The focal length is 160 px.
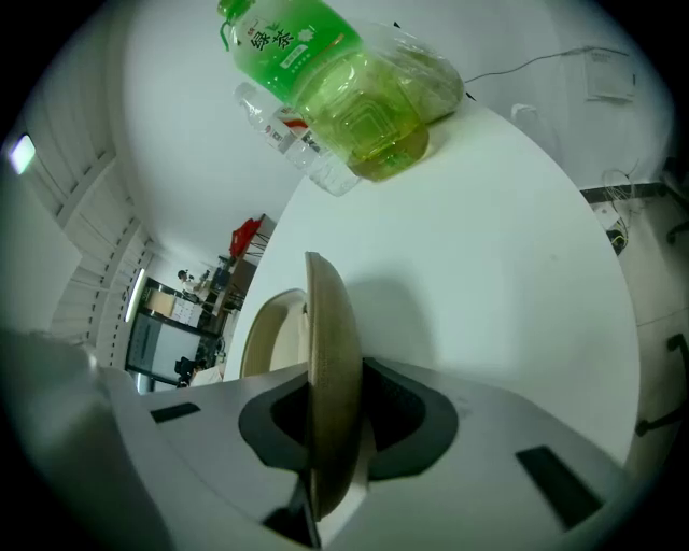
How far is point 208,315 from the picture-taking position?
346.4cm

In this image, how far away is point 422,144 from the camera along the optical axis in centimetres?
14.0

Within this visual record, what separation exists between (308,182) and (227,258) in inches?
107.95

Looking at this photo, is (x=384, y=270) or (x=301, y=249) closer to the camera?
(x=384, y=270)

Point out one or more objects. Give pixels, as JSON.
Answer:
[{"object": "lid", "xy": [325, 356]}]

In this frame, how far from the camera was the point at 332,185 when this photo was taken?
0.786ft

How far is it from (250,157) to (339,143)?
45.26 inches

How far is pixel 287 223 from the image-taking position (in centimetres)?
42.7

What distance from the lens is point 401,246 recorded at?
134 mm

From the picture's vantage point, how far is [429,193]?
13.3 cm

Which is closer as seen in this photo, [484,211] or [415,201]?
[484,211]

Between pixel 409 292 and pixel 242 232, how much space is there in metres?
1.64

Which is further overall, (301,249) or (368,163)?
(301,249)

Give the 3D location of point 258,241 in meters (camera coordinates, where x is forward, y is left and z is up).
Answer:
(1.700, 1.014, 0.415)

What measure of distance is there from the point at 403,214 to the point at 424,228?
0.03m

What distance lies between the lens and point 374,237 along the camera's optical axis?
6.38 inches

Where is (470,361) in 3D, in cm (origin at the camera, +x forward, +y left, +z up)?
(6.9, -6.7, -4.5)

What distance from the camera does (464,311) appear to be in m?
0.08
